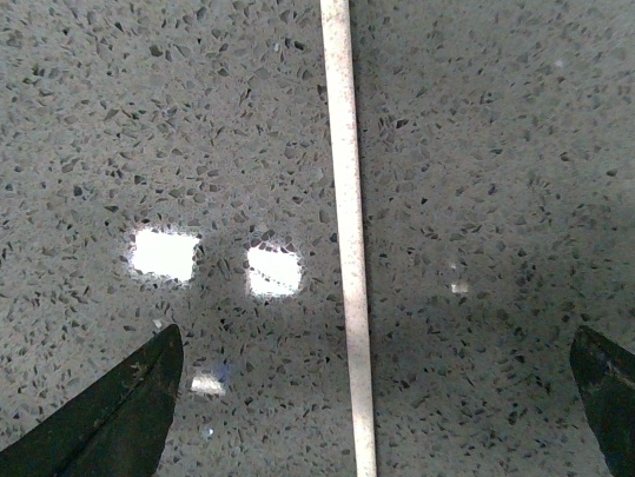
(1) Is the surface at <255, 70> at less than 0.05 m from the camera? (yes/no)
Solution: No.
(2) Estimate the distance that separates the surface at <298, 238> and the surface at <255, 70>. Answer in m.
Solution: 0.046 m.
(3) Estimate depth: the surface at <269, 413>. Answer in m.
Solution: 0.134 m.
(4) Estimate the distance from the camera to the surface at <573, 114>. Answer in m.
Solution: 0.122 m.
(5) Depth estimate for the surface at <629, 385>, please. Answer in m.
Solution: 0.081 m.
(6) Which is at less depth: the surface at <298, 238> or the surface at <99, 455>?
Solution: The surface at <99, 455>.
